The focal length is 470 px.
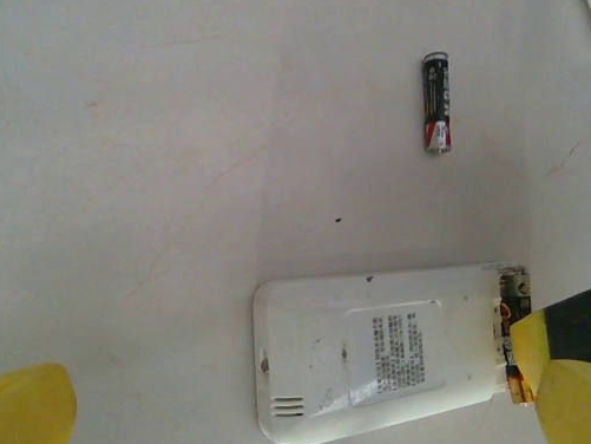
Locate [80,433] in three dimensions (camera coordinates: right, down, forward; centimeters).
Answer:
(-6.3, 6.2, 13.6)

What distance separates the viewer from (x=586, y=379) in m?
0.080

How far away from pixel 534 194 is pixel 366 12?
0.119 m

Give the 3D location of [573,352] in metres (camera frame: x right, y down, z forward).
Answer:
(0.086, 0.040, 0.142)

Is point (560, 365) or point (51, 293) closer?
point (560, 365)

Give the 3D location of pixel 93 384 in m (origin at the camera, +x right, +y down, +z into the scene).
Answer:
(-0.060, 0.048, 0.139)

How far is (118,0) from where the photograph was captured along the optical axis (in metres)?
0.151

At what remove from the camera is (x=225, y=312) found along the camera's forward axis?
157 millimetres

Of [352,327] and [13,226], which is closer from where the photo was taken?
[13,226]

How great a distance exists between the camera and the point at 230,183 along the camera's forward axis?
0.162 meters

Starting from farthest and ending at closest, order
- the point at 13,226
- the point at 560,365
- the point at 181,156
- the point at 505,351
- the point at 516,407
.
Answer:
the point at 516,407 > the point at 505,351 > the point at 181,156 > the point at 13,226 > the point at 560,365

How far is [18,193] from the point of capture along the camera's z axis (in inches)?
5.30

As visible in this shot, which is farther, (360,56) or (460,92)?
(460,92)

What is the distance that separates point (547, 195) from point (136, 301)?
198 millimetres

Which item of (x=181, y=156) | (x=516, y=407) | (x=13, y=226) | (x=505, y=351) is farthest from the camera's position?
(x=516, y=407)

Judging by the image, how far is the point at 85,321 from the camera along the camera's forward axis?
139 mm

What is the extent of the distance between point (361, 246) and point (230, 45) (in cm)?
8.9

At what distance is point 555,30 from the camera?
0.242 metres

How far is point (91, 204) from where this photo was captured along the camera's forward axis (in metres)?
0.143

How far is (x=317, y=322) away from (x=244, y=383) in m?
0.033

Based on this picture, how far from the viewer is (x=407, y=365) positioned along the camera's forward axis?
0.164 m

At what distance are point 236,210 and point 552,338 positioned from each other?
112 mm

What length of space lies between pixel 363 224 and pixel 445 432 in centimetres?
9.2
